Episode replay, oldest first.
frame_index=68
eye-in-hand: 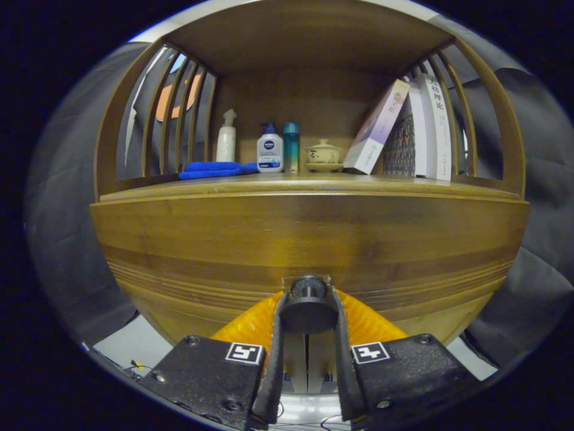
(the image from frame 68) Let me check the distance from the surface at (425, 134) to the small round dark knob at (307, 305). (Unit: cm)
~36.6 cm
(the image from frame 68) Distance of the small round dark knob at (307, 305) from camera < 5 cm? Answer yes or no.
No
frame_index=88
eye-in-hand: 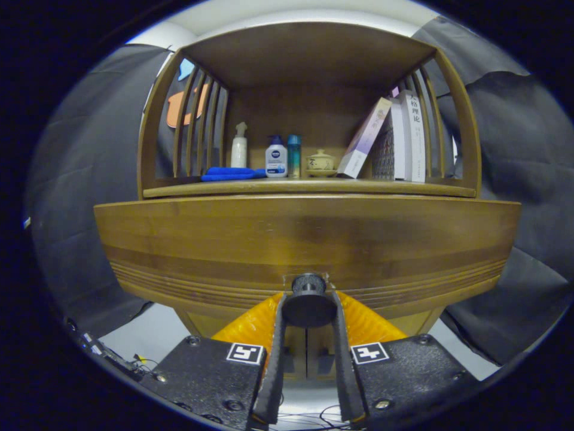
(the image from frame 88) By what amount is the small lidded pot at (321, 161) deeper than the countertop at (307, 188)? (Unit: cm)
Just about 25.7 cm.
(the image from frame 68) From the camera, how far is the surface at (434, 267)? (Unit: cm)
Maybe 13.1 cm.
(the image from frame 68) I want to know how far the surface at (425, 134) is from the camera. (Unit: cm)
The camera is 25.3 cm from the surface at (425, 134).
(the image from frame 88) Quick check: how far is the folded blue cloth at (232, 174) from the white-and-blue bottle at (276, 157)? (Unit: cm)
Somewhere around 14.5 cm.
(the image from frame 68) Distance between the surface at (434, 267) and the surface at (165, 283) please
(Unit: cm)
Around 27.5 cm.
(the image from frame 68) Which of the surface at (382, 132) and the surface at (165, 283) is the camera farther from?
It's the surface at (382, 132).
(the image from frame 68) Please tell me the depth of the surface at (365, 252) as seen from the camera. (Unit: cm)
Looks like 13.5 cm.
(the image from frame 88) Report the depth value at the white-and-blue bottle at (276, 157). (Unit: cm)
Depth: 51.4 cm.
